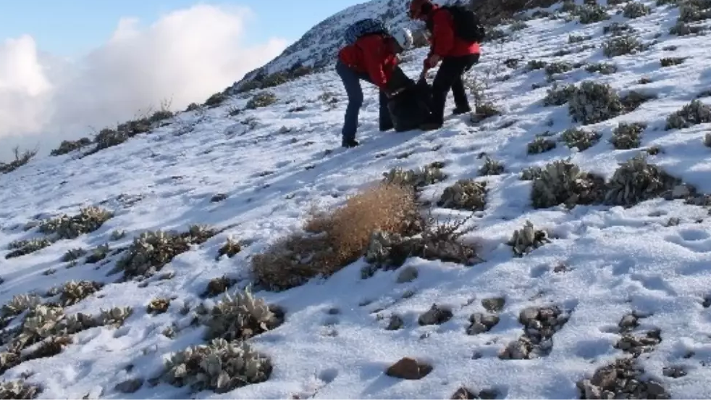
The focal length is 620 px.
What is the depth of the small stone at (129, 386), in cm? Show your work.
Endpoints: (114, 387), (143, 383)
Actual size ≈ 20.8 cm
Size in the image = √((143 - 114)² + (387 - 383)²) = 29 px
Depth = focal length · actual size / size in the image = 620 · 20.8 / 29 = 444.7 cm
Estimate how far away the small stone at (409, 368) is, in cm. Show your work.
Endpoints: (389, 366), (431, 371)
Actual size ≈ 25.7 cm
Size in the image = √((431 - 389)² + (371 - 366)²) = 42 px
Depth = focal length · actual size / size in the image = 620 · 25.7 / 42 = 379.4 cm
